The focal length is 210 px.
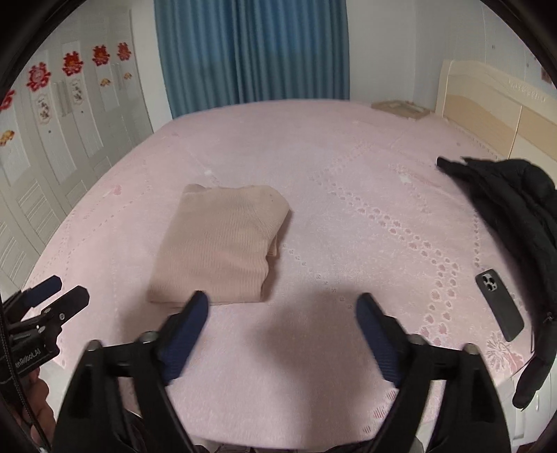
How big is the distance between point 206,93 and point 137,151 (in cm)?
129.5

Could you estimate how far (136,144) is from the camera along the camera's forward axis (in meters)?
1.802

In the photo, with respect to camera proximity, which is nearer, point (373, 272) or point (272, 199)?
point (373, 272)

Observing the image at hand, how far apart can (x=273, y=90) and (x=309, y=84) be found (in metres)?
0.356

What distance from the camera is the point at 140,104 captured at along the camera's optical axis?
1.707 m

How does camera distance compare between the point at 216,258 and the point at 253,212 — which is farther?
the point at 253,212

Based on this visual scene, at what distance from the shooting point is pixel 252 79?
1.636 m

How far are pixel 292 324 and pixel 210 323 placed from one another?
0.113 m

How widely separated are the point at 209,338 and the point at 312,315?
5.59 inches

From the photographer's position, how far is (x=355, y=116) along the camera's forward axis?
97.4 cm

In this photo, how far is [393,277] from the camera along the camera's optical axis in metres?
0.307

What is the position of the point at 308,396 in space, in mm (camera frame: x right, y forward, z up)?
(31, 199, -183)

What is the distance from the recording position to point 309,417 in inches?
7.02

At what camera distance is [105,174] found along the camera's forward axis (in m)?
0.771

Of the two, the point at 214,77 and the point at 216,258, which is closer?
the point at 216,258

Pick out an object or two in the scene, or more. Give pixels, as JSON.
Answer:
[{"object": "dark phone", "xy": [500, 305]}, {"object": "black jacket", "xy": [515, 209]}]

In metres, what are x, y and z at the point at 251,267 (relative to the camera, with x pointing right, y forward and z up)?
(-0.040, 0.272, -0.038)

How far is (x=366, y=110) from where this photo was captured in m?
1.115
